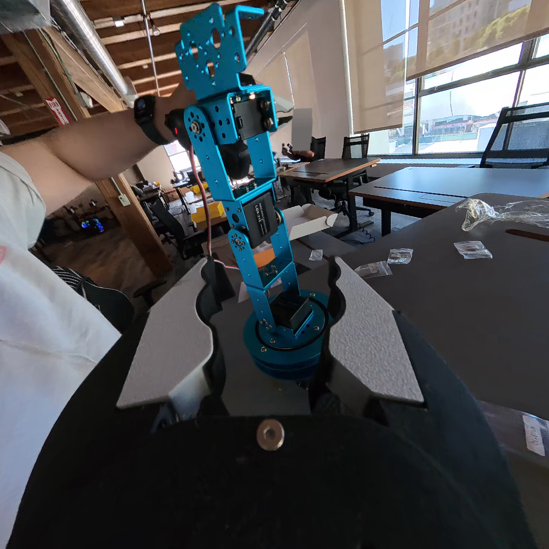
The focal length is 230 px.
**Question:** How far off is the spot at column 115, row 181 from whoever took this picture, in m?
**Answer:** It's 2.72 m away.

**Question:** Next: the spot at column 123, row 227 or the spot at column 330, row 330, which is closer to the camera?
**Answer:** The closer one is the spot at column 330, row 330.

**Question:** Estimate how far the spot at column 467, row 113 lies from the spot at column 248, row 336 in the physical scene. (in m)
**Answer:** About 4.31 m apart.

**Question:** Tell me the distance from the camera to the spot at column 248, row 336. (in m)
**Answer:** That's 0.28 m.

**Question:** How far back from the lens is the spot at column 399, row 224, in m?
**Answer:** It's about 2.75 m away.

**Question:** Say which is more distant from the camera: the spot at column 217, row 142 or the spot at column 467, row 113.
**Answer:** The spot at column 467, row 113, by depth.

